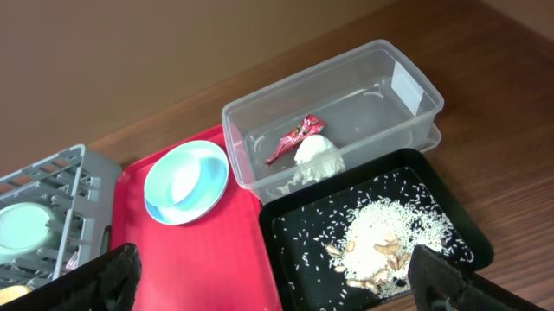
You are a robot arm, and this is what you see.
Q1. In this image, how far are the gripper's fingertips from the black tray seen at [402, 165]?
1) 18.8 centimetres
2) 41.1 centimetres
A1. 2

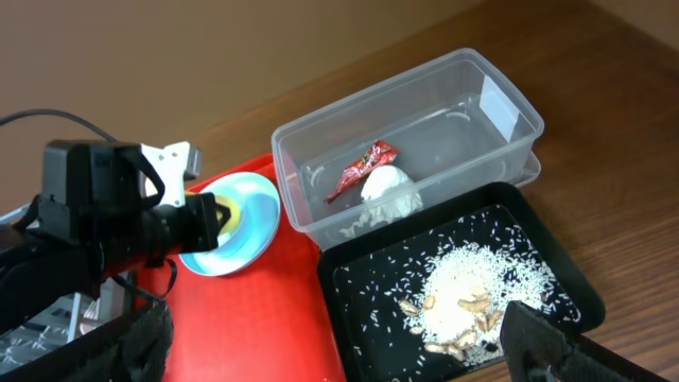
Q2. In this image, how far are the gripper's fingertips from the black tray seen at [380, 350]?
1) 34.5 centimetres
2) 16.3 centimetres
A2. 1

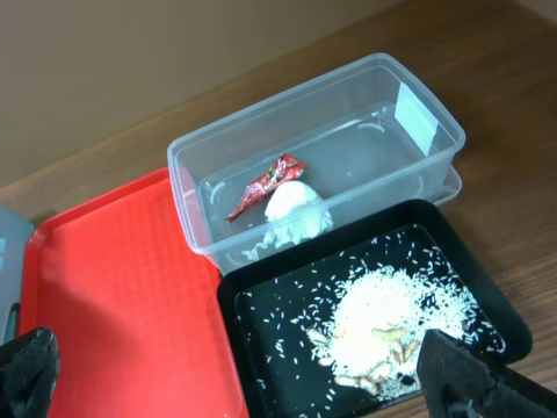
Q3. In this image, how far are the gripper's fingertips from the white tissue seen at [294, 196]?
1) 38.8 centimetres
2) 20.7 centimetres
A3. 1

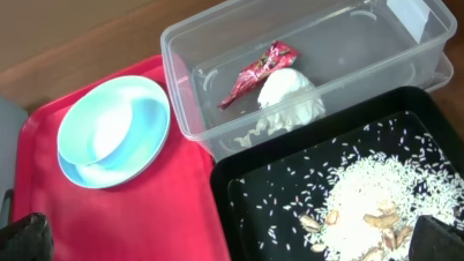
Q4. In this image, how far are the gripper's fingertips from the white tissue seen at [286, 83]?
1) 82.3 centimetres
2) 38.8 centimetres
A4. 2

